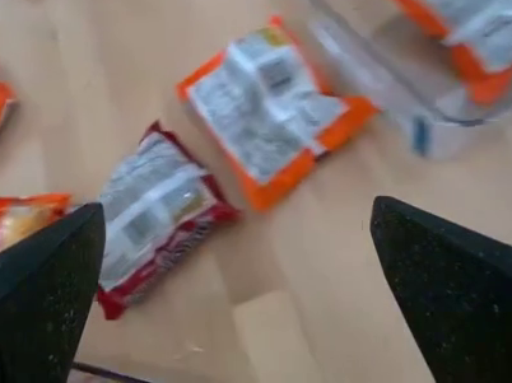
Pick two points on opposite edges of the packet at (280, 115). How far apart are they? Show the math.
Actual size ≈ 12.4 cm
Opposite edges: (227, 49), (315, 159)
Apparent size = √((315 − 227)² + (159 − 49)²) = 141 px
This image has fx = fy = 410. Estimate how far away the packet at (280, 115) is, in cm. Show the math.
Depth = focal length × actual size / apparent size = 410 × 12.4 / 141 = 36.1 cm
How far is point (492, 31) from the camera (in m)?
0.291
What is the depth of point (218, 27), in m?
0.425
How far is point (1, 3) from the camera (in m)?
0.573
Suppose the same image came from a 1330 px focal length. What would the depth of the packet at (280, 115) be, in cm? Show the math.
Depth = focal length × actual size / apparent size = 1330 × 12.4 / 141 = 117.0 cm
